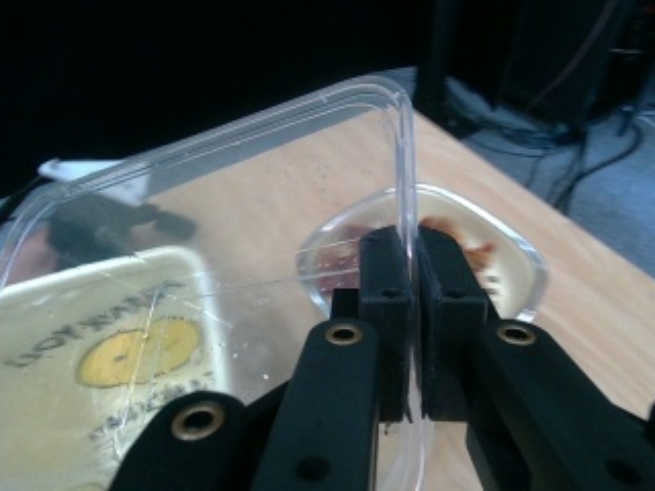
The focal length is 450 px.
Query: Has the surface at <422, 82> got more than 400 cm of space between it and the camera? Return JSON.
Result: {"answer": false}
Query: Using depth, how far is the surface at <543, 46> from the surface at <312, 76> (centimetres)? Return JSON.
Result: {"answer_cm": 71.3}
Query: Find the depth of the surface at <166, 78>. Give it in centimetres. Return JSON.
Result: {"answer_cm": 120.6}
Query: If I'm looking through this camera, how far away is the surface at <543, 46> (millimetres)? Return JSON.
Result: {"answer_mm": 1285}
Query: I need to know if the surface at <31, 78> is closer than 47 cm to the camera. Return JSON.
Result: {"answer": false}
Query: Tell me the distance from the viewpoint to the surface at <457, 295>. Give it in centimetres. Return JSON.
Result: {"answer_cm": 7.8}
